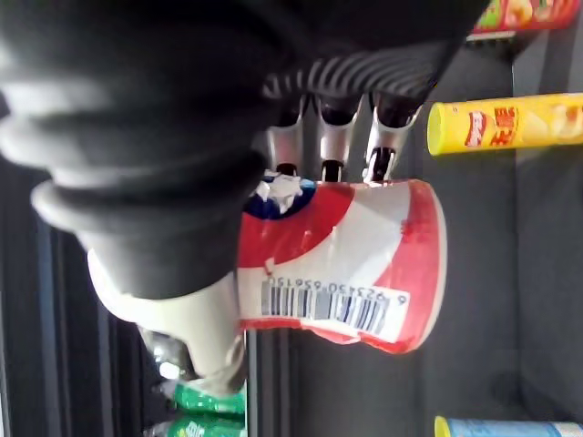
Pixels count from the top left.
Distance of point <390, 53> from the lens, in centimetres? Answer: 6.2cm
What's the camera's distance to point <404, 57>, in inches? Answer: 2.5in
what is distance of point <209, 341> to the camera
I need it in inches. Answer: 3.0in
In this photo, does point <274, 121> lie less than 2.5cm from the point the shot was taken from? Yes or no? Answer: No
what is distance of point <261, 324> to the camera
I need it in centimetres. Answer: 9.9cm
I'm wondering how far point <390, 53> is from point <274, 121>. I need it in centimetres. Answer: 3.0cm
